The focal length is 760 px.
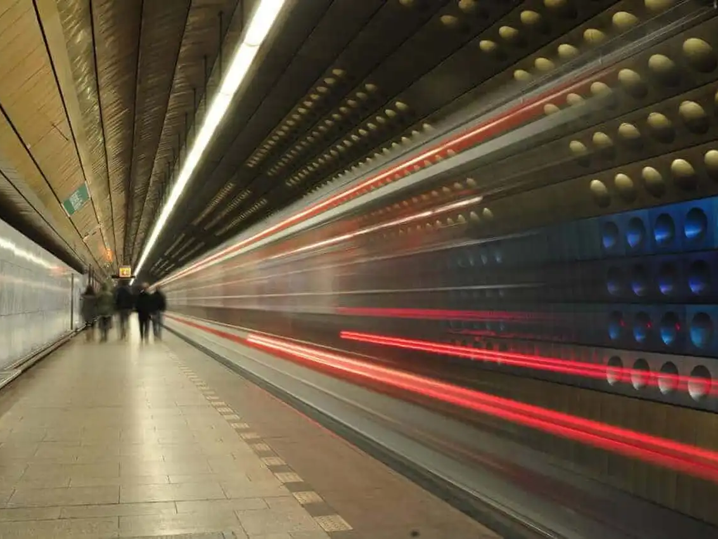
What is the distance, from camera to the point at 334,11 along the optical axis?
7.43m

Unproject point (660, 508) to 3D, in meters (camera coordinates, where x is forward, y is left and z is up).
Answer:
(3.49, -1.39, -1.10)

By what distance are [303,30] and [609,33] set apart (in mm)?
4183

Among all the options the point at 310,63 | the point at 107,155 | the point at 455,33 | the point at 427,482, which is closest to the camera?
the point at 427,482

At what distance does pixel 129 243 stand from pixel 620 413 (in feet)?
123

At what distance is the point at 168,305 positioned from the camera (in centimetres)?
4622

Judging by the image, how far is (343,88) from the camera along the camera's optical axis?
9.13 metres

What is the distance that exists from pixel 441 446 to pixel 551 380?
5.52ft

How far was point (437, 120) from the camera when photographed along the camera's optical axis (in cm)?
779

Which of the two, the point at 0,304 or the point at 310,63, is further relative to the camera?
the point at 0,304

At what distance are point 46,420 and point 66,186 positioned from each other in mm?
7671

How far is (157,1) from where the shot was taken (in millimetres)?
7894

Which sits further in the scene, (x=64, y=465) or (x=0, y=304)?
(x=0, y=304)

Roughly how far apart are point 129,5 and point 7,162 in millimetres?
3485

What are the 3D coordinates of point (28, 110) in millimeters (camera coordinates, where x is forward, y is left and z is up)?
(9304, 4044, 1941)

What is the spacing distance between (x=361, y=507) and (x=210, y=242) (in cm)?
2441

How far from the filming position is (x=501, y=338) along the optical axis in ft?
16.5

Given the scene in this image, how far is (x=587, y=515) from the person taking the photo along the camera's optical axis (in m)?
3.96

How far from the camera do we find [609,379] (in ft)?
12.7

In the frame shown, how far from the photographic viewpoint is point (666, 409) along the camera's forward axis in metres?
3.45

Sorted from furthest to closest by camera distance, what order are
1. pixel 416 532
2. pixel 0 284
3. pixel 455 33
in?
pixel 0 284, pixel 455 33, pixel 416 532

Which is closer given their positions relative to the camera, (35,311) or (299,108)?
(299,108)

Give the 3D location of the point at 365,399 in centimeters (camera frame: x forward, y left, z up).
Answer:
(772, -6, -132)
